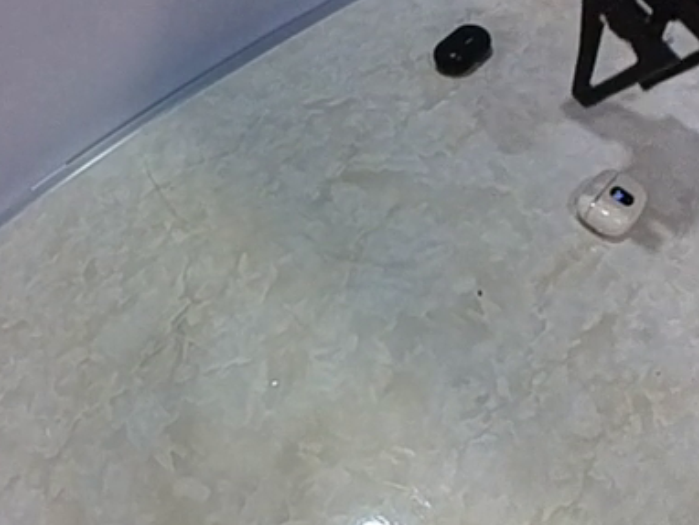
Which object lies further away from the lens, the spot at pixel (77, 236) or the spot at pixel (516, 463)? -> The spot at pixel (77, 236).
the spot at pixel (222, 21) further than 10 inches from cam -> Yes.
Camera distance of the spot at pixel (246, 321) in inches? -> About 17.2 inches.
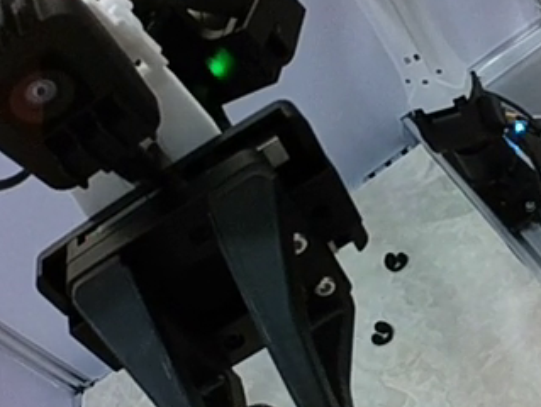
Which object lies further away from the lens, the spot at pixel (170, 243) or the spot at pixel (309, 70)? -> The spot at pixel (309, 70).
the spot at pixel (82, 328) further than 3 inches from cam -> Yes.
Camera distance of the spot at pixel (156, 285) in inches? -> About 6.6 inches.
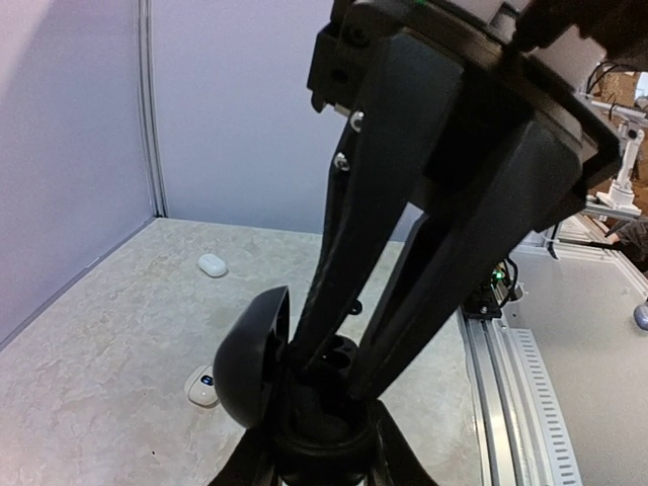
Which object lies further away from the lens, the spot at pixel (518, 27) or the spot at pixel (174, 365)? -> The spot at pixel (174, 365).
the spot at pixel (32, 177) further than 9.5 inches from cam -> Yes.
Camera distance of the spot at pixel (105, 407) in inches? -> About 13.2 inches.
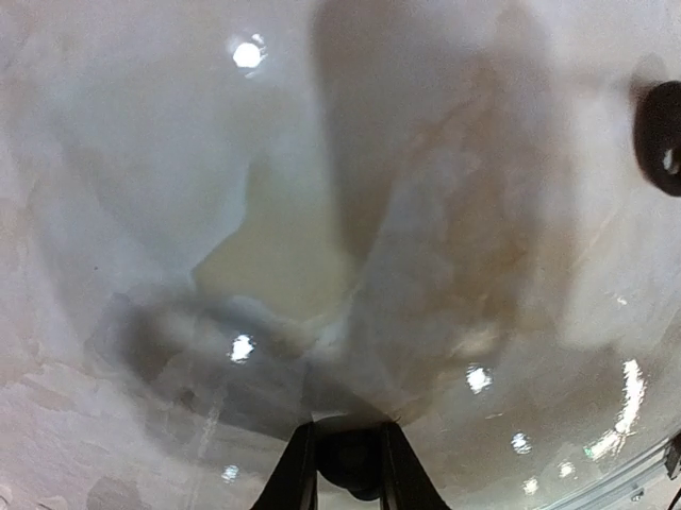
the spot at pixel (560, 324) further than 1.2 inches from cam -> Yes.
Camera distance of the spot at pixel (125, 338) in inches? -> About 3.0 inches.
